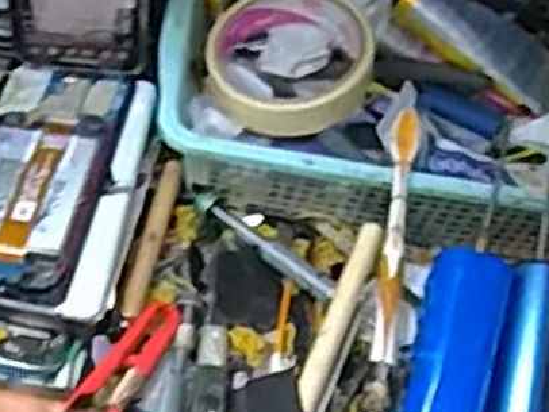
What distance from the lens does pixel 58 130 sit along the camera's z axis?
54.2 centimetres

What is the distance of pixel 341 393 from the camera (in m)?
0.491

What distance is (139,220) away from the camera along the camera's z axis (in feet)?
1.712

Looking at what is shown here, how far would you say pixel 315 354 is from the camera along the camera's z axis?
486mm

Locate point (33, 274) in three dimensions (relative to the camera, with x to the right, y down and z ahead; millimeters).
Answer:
(-117, 33, 478)

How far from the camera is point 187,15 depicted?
55.5cm

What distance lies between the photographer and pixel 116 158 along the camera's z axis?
536mm

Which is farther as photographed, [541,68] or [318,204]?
[541,68]

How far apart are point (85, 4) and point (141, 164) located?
0.090 m

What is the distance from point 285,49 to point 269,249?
0.436 ft

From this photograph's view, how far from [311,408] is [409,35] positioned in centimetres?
23.9

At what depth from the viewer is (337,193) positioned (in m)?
0.543

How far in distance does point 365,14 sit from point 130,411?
0.269 metres

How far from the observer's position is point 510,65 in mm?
607

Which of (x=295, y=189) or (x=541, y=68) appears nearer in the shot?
(x=295, y=189)

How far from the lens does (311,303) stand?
1.745 ft

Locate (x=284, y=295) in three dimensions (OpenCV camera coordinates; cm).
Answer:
(0.5, 4.6, 52.6)

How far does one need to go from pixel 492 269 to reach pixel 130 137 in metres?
0.201

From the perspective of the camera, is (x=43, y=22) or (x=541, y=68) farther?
(x=541, y=68)

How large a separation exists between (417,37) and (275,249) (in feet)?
0.528

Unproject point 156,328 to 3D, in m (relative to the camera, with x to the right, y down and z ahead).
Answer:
(-0.059, 0.061, 0.498)
